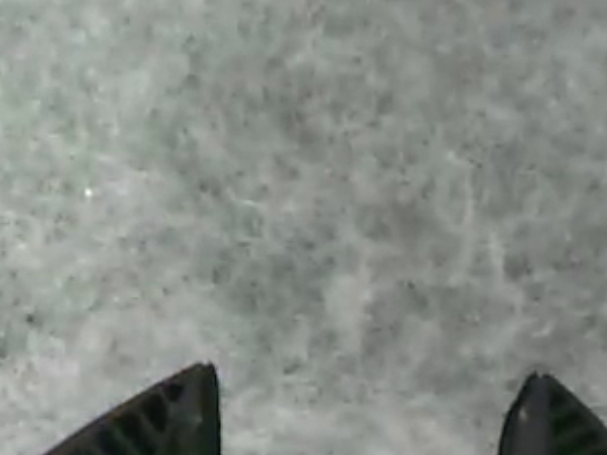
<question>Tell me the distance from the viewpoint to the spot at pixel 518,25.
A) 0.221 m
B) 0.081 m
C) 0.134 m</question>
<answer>C</answer>
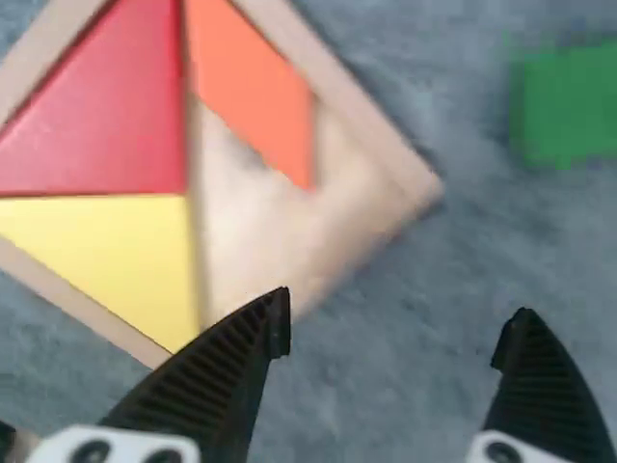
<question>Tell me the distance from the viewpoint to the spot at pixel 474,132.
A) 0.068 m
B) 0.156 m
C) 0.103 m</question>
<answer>B</answer>
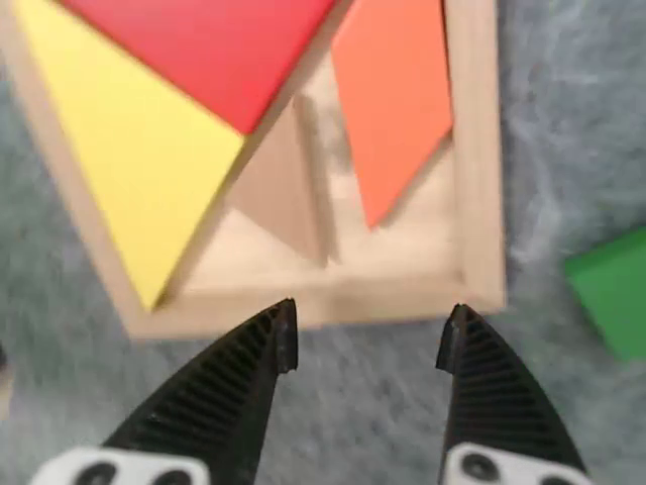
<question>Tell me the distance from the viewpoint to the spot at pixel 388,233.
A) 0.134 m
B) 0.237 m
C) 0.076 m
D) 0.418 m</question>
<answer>A</answer>
